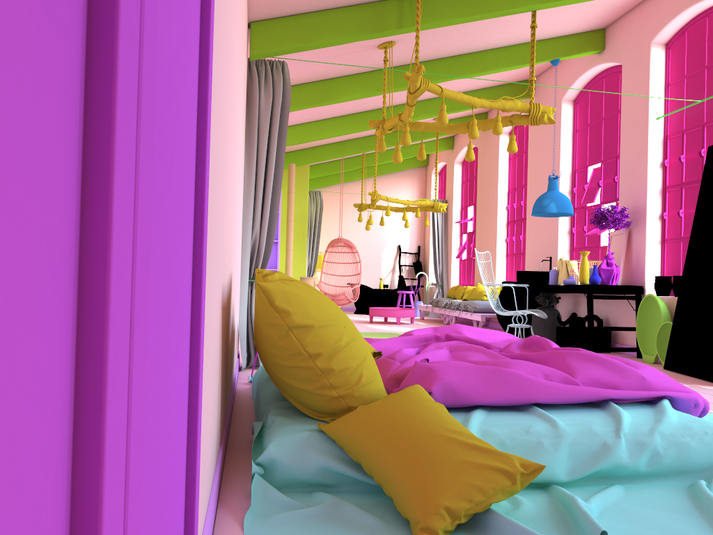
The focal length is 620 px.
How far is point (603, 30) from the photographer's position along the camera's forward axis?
313 inches

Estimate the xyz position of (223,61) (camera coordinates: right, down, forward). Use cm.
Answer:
(-41, -66, 191)

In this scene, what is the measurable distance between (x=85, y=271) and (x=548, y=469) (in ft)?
7.25

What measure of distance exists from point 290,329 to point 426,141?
1209cm

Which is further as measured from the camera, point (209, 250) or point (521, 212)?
point (521, 212)

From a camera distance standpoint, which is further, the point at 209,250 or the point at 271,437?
the point at 271,437

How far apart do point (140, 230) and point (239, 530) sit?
1.56 m

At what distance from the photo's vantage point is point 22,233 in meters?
0.34

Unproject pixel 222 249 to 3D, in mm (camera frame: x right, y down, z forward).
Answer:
(-470, -90, 2165)

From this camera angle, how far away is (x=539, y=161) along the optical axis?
970 centimetres

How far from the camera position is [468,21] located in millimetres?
5647

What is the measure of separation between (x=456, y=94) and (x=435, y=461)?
13.6ft

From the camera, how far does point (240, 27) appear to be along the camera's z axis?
3374 millimetres

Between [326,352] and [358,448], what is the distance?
40 centimetres

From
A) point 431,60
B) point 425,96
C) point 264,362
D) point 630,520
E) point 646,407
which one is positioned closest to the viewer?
point 630,520

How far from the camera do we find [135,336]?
0.56m

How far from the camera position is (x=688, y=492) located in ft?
7.73

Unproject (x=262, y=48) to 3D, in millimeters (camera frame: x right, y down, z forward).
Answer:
(-799, -1915, 5228)

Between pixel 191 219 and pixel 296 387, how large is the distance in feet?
4.32

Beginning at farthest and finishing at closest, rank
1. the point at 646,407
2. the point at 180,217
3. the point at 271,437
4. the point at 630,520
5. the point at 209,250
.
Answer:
1. the point at 646,407
2. the point at 271,437
3. the point at 630,520
4. the point at 209,250
5. the point at 180,217

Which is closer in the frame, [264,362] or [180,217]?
[180,217]

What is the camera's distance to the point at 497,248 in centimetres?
1132

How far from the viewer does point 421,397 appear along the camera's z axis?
229cm
